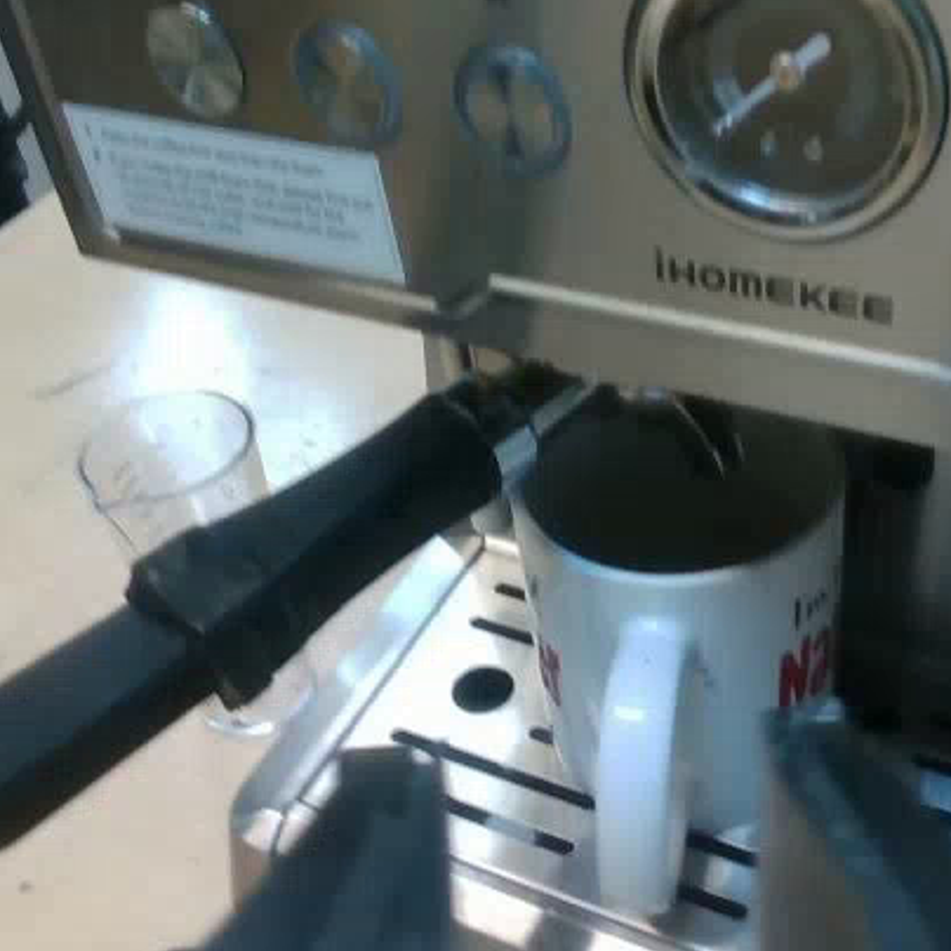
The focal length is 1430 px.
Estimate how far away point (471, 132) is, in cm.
22.8
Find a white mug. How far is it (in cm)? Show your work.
Pixel: (681, 608)
Endpoints: (679, 441), (679, 876)
Size in pixels = 876 - 441 = 435 px
True size: about 10.2 cm
Distance from the camera = focal length * true size / size in pixels = 1430 * 10.2 / 435 = 33.5 cm
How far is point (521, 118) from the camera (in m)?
0.22
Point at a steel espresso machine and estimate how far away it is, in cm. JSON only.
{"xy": [947, 187], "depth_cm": 19.9}
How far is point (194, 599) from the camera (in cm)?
25.4
